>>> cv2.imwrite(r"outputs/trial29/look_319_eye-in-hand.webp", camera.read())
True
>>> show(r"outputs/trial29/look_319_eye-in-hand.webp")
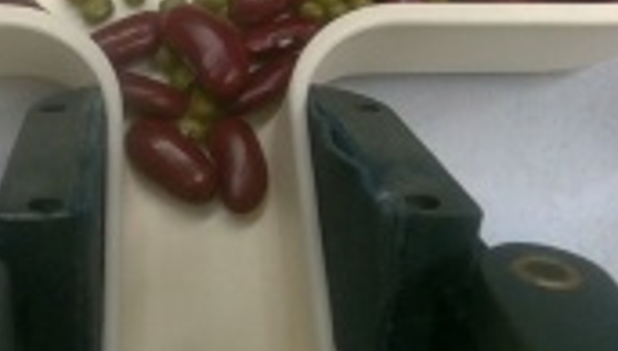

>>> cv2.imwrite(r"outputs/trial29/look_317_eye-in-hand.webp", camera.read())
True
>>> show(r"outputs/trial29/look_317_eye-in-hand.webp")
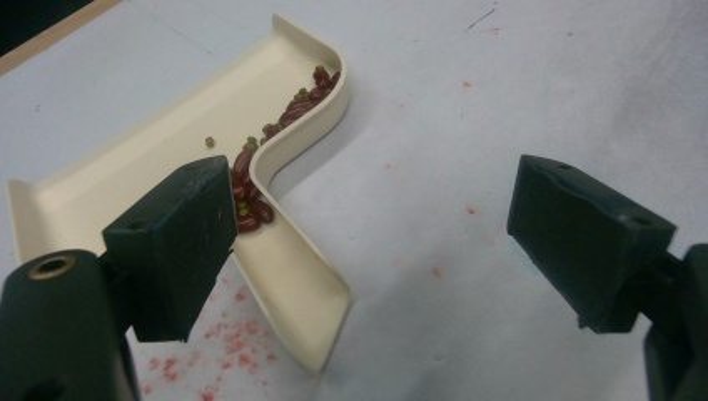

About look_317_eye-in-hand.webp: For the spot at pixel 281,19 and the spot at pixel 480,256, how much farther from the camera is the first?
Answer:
8.6cm
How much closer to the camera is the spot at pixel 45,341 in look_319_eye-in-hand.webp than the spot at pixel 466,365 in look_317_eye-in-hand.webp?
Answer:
4.8cm
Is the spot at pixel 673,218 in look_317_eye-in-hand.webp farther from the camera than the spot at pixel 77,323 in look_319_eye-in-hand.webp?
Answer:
yes
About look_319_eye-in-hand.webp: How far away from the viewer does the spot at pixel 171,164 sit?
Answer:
10.2cm
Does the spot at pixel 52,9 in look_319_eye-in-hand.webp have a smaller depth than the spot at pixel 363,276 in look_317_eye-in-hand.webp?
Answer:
yes
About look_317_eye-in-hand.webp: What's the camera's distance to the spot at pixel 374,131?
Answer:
17.7cm
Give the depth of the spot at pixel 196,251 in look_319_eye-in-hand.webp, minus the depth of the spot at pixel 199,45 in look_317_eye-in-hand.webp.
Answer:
-14.9cm
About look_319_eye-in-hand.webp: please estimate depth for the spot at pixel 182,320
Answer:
10.1cm
